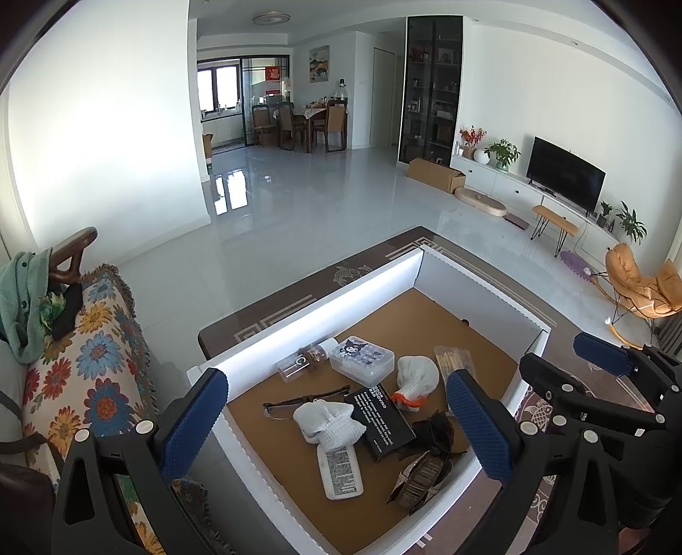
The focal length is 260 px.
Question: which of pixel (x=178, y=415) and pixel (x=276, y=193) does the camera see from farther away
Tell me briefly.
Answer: Pixel (x=276, y=193), by depth.

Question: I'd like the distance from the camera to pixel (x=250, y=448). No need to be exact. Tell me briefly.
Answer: Roughly 0.29 m.

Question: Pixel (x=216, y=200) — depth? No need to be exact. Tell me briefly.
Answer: Approximately 2.36 m.

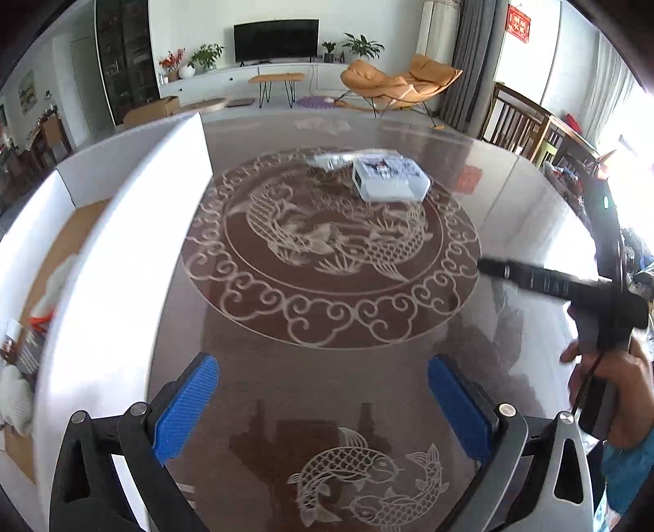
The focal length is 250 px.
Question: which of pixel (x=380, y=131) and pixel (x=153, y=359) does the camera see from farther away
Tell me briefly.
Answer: Pixel (x=380, y=131), by depth.

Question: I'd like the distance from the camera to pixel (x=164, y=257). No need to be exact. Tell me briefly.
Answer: Roughly 0.21 m.

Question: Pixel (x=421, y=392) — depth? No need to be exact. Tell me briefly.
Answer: Approximately 0.18 m.

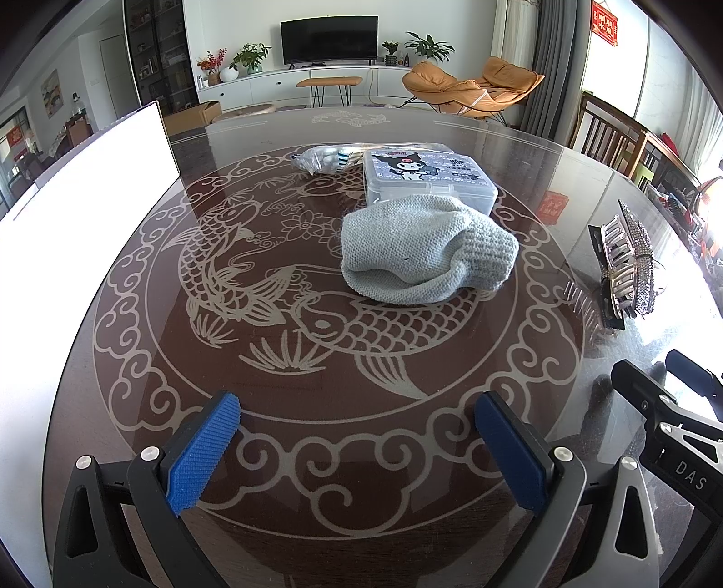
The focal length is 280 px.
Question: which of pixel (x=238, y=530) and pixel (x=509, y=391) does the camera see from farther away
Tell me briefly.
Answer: Pixel (x=509, y=391), by depth.

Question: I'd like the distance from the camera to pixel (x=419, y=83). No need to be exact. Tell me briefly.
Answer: Roughly 1.40 m.

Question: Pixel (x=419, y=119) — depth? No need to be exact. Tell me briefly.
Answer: Approximately 0.36 m.

